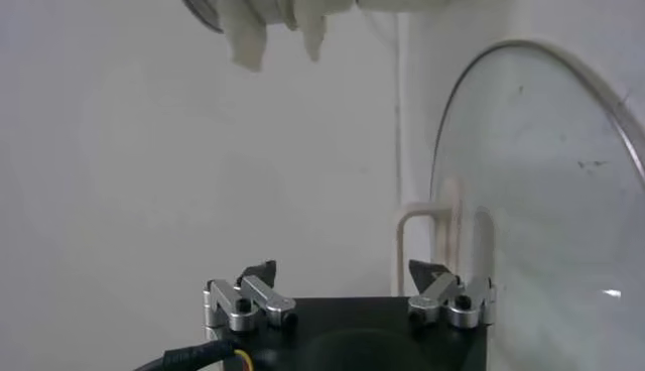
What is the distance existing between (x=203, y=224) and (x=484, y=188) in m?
0.539

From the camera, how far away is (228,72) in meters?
0.597

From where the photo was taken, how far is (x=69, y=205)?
0.658 meters

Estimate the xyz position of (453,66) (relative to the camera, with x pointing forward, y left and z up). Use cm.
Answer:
(30.9, -11.9, 11.5)

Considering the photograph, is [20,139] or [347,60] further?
[20,139]

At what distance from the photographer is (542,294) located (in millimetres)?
188

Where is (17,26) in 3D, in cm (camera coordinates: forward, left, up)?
(60.8, 56.9, 29.8)

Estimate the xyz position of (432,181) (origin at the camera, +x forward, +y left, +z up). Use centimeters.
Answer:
(36.9, -12.0, 0.7)

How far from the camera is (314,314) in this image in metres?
0.162

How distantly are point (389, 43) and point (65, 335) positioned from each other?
88.4cm

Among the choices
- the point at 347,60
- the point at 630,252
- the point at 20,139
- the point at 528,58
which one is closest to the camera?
the point at 630,252

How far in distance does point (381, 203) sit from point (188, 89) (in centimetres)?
41.3

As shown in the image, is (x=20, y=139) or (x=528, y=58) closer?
(x=528, y=58)

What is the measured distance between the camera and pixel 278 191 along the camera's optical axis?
0.630 m

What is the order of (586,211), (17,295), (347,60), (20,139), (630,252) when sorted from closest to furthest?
(630,252), (586,211), (347,60), (20,139), (17,295)

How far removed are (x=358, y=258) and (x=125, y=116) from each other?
1.705 ft

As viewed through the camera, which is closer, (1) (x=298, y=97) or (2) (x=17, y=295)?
(1) (x=298, y=97)

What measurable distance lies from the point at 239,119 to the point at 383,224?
333 millimetres

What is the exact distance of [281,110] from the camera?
1.982 feet

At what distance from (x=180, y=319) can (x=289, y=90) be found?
515 millimetres

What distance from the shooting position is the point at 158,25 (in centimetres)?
58.9

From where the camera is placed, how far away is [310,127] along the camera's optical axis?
23.89 inches

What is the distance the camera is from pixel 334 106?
598 millimetres
